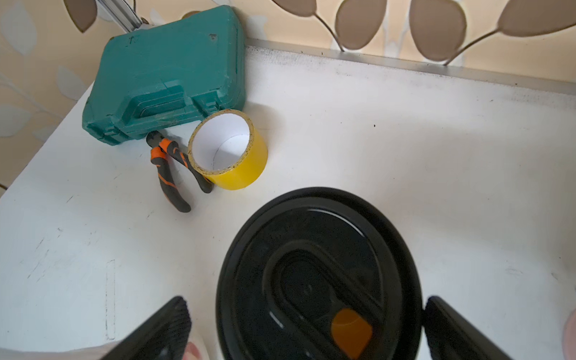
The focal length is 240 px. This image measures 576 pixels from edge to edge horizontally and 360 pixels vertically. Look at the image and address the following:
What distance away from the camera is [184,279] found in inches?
12.00

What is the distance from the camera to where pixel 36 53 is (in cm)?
48.1

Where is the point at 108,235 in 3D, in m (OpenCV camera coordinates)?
(-0.253, 0.073, 0.357)

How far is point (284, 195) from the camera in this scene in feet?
0.38

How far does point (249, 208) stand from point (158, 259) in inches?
5.18

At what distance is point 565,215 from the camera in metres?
0.23

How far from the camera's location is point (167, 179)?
1.150 feet

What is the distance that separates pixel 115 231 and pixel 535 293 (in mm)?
497

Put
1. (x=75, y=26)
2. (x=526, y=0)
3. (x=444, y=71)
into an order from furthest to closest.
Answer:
1. (x=75, y=26)
2. (x=444, y=71)
3. (x=526, y=0)

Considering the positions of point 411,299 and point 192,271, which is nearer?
point 411,299

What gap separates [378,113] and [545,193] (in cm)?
19.9

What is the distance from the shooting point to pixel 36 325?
332mm

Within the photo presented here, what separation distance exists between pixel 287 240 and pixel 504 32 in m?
0.38

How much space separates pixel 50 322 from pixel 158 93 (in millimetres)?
313

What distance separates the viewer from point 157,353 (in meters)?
0.08

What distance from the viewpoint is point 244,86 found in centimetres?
38.4

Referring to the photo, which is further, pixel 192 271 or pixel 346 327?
pixel 192 271

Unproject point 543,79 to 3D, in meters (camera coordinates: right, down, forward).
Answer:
(0.333, -0.122, 0.288)

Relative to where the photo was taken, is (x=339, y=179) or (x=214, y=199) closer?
(x=339, y=179)

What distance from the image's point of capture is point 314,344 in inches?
3.49

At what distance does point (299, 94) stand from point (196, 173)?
18.6 centimetres

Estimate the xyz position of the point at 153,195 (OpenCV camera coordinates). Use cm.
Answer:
(-19.5, 2.1, 36.4)

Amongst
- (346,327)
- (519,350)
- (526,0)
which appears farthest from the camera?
(526,0)
